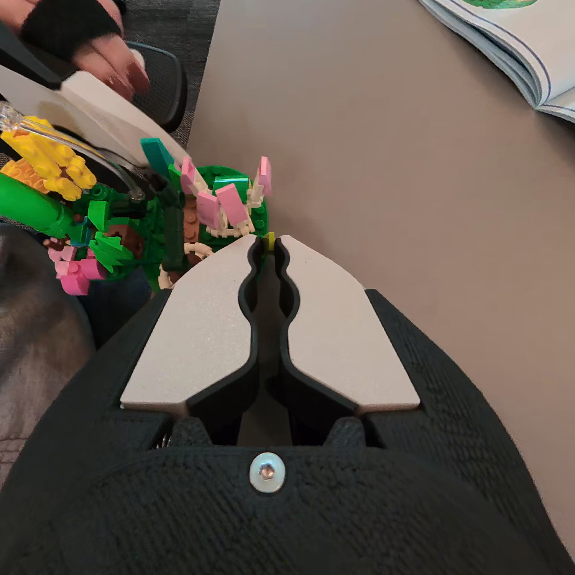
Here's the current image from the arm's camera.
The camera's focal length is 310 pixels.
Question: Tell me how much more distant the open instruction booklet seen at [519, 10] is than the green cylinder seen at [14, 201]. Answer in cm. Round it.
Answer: approx. 6 centimetres

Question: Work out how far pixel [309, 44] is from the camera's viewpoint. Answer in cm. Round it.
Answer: approx. 18 centimetres

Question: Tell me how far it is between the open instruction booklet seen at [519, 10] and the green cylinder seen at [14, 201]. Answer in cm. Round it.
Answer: approx. 26 centimetres

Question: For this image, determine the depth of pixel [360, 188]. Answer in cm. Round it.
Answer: approx. 16 centimetres

